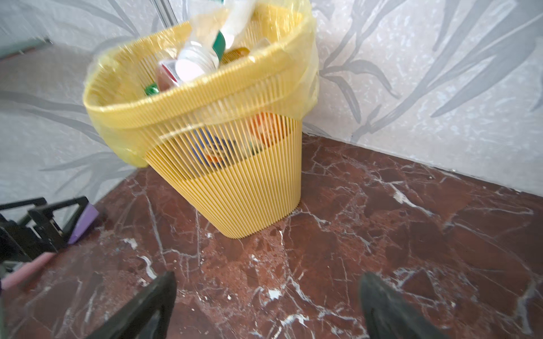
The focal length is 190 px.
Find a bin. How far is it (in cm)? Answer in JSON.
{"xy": [215, 132], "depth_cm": 18.6}
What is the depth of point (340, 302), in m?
0.291
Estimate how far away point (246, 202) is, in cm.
29.6
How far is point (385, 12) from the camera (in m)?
0.316
